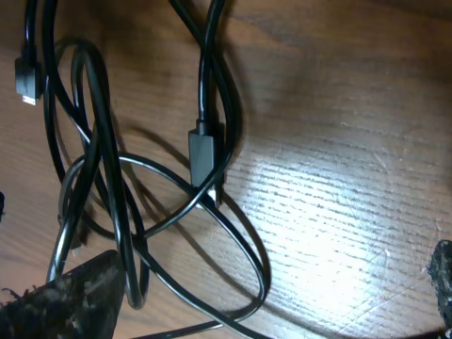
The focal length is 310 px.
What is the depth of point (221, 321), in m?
0.17
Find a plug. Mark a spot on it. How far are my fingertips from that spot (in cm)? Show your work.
Where the fingertips would meet: pixel (268, 280), depth ≈ 9.5 cm
Plug: pixel (28, 70), depth ≈ 15.8 cm
Ahead = object depth − fingertip depth = 15.8 − 9.5 = 6.3 cm
Right of the fingertips ≈ -12.6 cm
Down from the fingertips ≈ -8.6 cm
Straight-line distance = √(ahead² + right² + down²) = √(6.3² + (-12.6)² + (-8.6)²) = 16.5 cm
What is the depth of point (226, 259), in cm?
16.3
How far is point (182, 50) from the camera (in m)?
0.13
